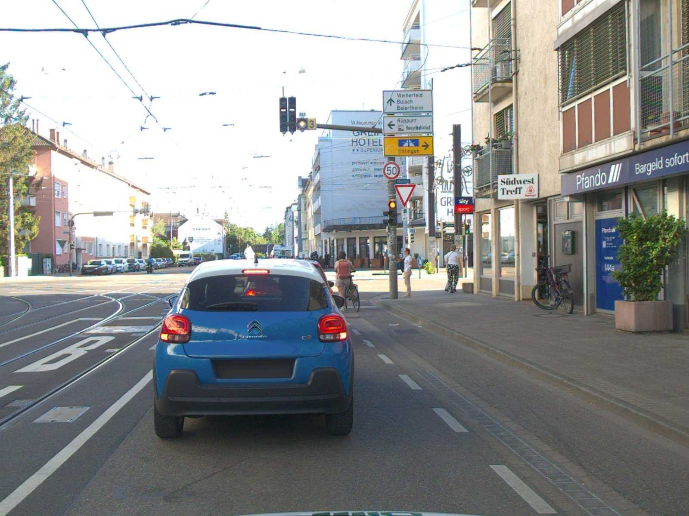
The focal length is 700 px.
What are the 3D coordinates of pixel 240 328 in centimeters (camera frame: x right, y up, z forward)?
(-83, -54, 553)

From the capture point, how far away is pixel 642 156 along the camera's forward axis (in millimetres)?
11889

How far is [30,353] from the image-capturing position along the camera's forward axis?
36.0 feet

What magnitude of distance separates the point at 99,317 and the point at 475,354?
10184mm

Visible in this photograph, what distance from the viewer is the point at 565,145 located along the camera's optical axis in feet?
48.4

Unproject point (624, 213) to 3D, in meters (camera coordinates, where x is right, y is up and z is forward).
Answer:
(5.45, 0.83, 13.66)

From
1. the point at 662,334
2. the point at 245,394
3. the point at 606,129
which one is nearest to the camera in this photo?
the point at 245,394

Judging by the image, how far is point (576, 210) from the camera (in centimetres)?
1590

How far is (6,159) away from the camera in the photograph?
6749 cm

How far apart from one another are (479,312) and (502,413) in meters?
9.52

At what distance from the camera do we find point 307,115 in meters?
23.1

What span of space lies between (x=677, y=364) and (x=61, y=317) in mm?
14069

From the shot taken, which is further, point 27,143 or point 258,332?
point 27,143

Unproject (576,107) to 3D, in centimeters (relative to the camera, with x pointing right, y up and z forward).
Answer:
(468, 290, 1413)

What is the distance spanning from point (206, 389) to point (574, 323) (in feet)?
31.6

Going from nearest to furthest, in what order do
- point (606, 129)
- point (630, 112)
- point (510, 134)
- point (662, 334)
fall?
point (662, 334), point (630, 112), point (606, 129), point (510, 134)

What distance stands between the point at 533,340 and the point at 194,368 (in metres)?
7.18

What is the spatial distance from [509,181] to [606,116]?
196 inches

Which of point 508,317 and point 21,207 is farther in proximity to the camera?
point 21,207

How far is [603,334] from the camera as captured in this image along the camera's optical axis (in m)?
11.4

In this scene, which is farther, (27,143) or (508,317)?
(27,143)

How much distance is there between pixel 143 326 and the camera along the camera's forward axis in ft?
49.7

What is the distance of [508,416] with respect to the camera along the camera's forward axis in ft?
22.3
